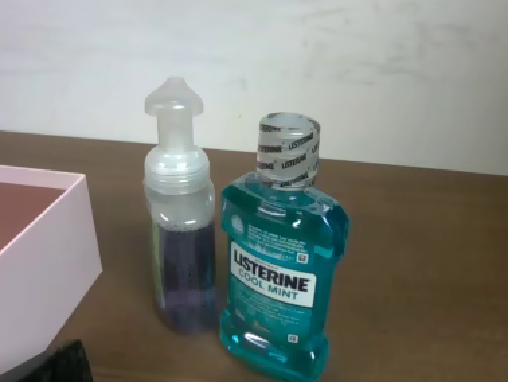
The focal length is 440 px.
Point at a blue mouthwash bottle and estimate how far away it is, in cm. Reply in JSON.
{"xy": [285, 223], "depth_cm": 23.0}
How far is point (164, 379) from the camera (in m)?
0.285
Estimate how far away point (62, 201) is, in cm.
30.2
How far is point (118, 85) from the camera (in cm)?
58.8
